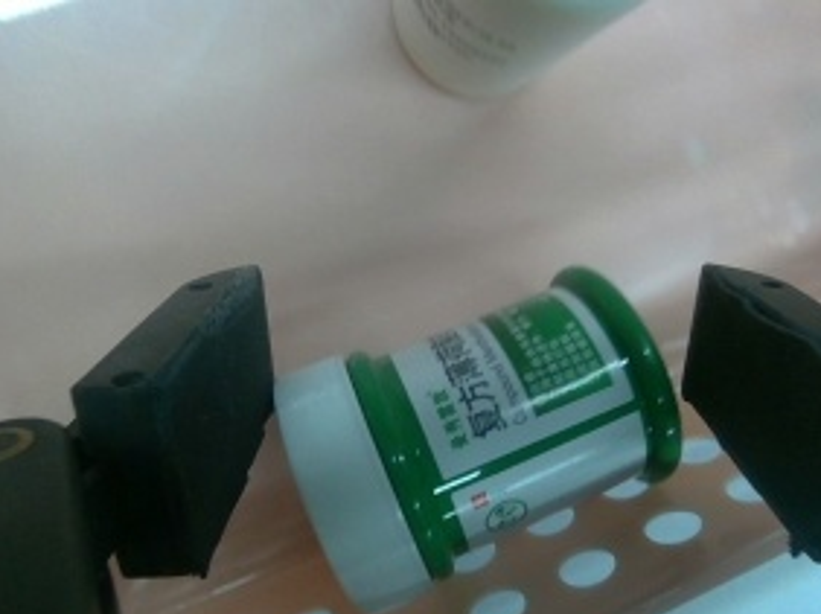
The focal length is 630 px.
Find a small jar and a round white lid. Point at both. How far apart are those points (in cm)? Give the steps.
Small jar: at (455, 435), depth ~ 9.0 cm
Round white lid: at (330, 443), depth ~ 8.9 cm
Difference across the image ~ 1.8 cm
Depth difference = 9.0 - 8.9 = 0.1 cm
Distance = sqrt(difference across the image**2 + depth difference**2) = sqrt(1.8**2 + 0.1**2) = 1.8 cm
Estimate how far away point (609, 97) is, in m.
0.122
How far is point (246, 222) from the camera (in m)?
0.114
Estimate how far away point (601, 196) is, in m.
0.126
